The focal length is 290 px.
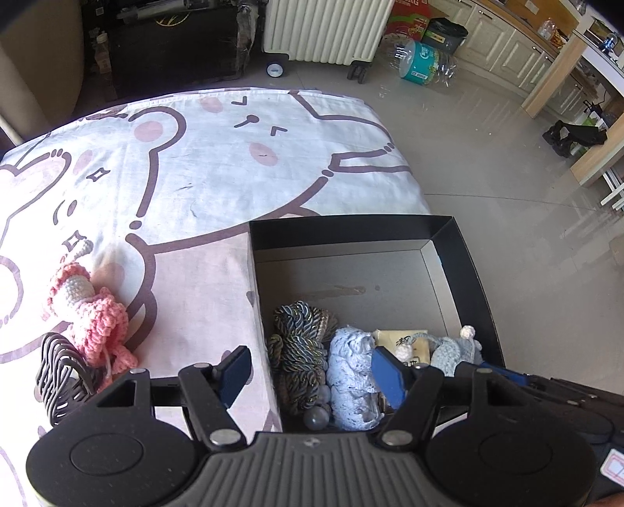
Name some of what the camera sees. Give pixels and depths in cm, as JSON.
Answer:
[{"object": "pink doll", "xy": [90, 312], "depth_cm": 18.1}]

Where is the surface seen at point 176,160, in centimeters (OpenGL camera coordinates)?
(-16.5, 15.2, -30.6)

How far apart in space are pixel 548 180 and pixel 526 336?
2.681 ft

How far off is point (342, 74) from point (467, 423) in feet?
3.336

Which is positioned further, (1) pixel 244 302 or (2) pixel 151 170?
(2) pixel 151 170

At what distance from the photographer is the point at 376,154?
374 mm

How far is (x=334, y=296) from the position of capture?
27.4 cm

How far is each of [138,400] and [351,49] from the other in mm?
964

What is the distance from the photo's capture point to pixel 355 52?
2.200ft

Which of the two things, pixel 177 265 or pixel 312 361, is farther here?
pixel 177 265

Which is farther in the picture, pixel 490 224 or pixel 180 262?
pixel 490 224

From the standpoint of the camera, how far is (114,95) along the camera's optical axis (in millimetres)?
529

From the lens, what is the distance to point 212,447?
0.057 m

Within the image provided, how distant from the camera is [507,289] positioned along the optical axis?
22.32 inches

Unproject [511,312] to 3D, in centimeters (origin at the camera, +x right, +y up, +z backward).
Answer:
(45.2, -6.0, -54.5)

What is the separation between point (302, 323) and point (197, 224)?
6.00 inches

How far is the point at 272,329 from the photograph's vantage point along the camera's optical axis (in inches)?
9.00

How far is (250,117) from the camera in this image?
357 mm
